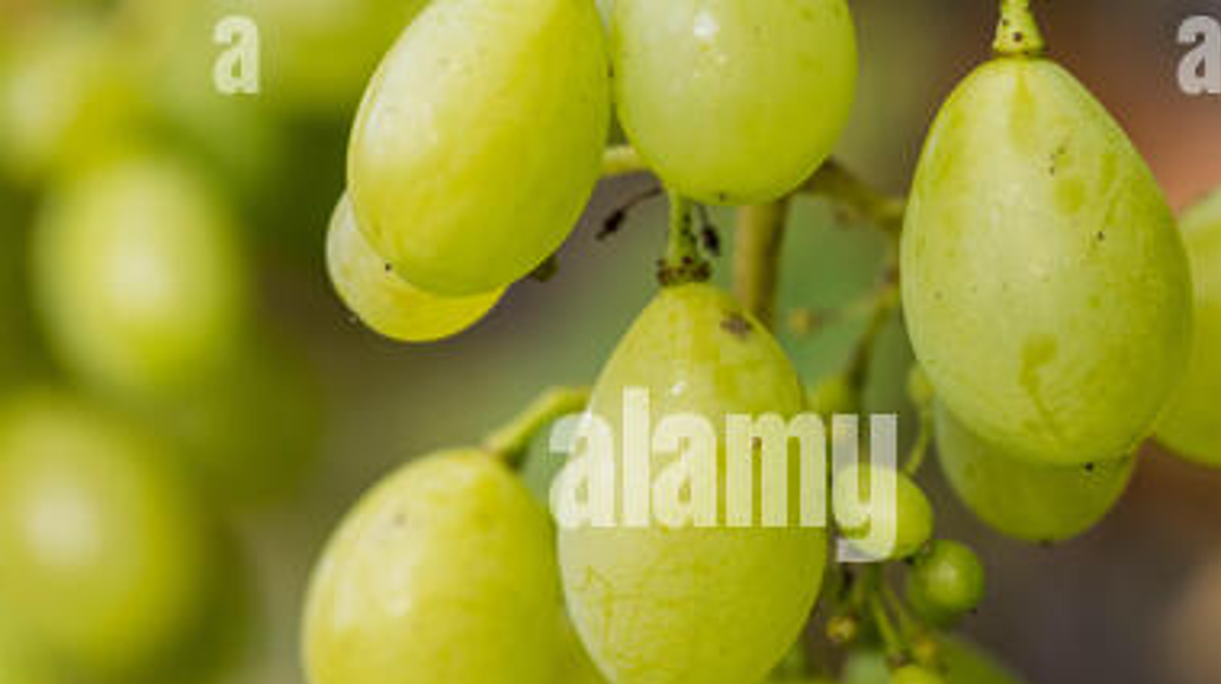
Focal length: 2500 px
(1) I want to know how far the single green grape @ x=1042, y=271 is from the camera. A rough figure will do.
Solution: about 14 cm
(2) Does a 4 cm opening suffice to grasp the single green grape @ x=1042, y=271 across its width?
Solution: yes
